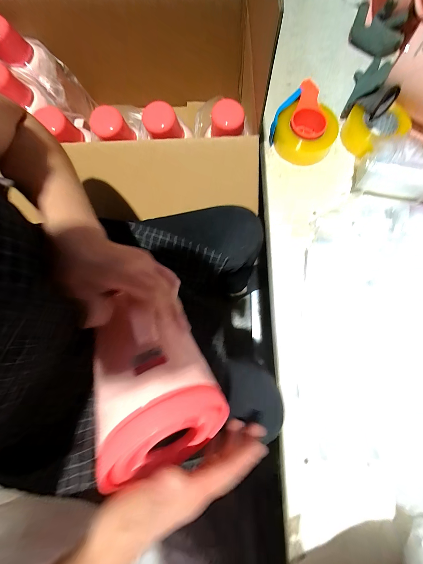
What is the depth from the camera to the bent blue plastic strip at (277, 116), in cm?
45.6
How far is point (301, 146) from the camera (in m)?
0.433
